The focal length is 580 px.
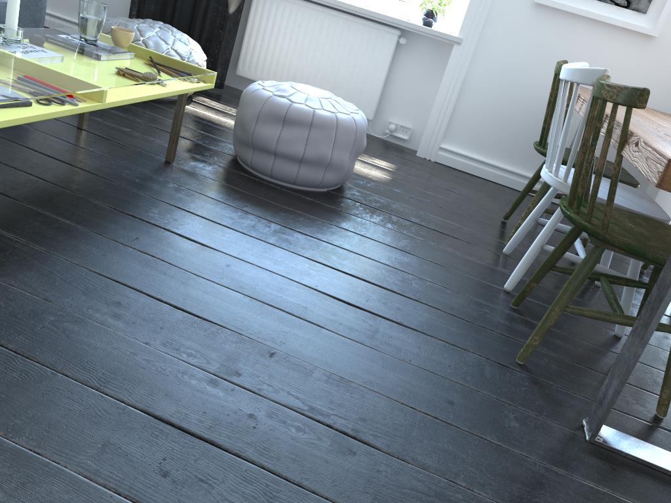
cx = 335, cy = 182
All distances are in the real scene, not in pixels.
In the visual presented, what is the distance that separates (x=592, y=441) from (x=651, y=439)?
0.21 meters

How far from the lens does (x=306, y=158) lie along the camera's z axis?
94.8 inches

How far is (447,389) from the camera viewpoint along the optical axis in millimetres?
1448

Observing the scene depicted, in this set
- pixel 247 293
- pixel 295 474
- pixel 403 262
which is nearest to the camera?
pixel 295 474

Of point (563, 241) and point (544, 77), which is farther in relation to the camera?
point (544, 77)

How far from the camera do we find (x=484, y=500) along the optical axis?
3.74 ft

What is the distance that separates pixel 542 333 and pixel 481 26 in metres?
2.24

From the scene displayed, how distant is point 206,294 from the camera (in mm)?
1542

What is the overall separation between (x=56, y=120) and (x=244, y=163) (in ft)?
2.65

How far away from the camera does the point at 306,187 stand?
99.4 inches

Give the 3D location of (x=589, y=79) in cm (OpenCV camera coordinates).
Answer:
(83, -34, 188)

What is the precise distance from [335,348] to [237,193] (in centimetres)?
95

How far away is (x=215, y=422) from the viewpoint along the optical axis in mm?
1125

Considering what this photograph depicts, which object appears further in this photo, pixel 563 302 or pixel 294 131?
pixel 294 131

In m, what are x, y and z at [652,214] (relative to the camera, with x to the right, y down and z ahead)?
(1.06, 0.11, 1.92)

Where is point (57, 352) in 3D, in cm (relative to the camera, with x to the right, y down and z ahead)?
(-57, 35, 118)

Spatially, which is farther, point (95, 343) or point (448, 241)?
point (448, 241)

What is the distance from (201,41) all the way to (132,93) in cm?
206

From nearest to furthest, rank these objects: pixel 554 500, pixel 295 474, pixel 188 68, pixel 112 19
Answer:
pixel 295 474
pixel 554 500
pixel 112 19
pixel 188 68

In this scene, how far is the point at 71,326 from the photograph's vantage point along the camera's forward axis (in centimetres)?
127

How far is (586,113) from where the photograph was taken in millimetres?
1901

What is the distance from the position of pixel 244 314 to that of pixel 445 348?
0.58 metres

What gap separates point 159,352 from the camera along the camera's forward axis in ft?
4.16
